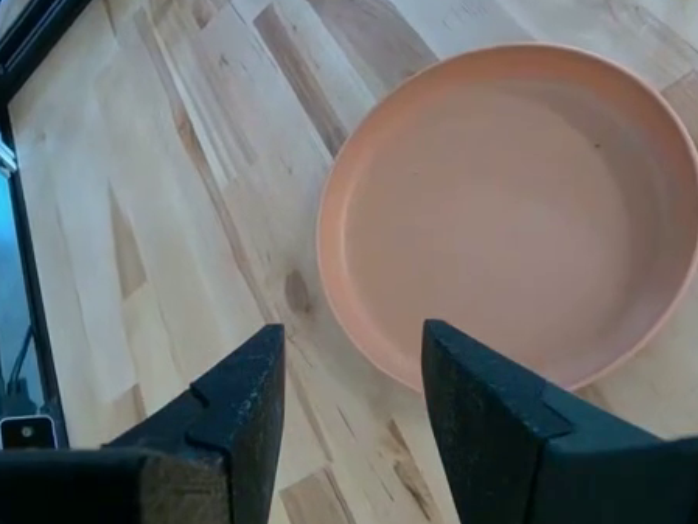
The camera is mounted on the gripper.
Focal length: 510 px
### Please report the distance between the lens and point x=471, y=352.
9.1cm

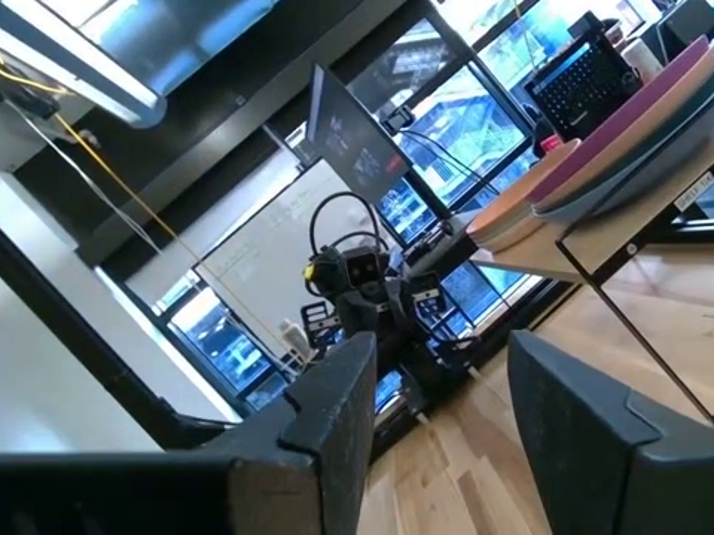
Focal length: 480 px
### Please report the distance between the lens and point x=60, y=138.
308.1cm

